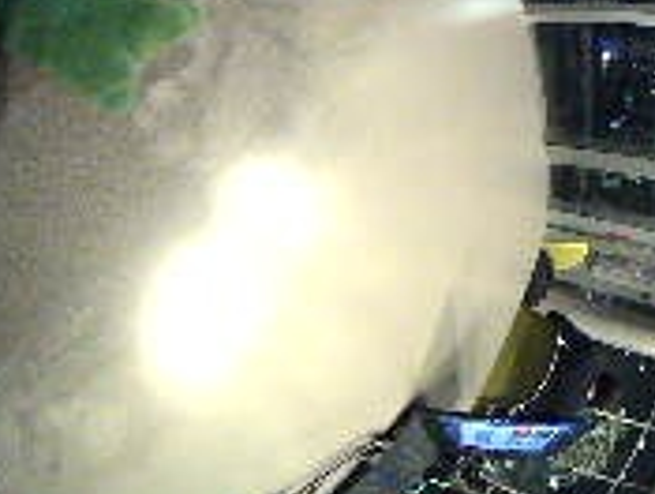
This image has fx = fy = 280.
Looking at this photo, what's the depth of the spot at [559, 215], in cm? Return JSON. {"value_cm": 231.6}
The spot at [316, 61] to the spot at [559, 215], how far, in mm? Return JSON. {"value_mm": 3282}
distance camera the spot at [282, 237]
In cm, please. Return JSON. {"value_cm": 14.4}
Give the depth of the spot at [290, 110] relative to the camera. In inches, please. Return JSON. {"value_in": 4.9}
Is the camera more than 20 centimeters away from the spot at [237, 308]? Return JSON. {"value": false}
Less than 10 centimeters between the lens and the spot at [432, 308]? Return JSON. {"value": false}
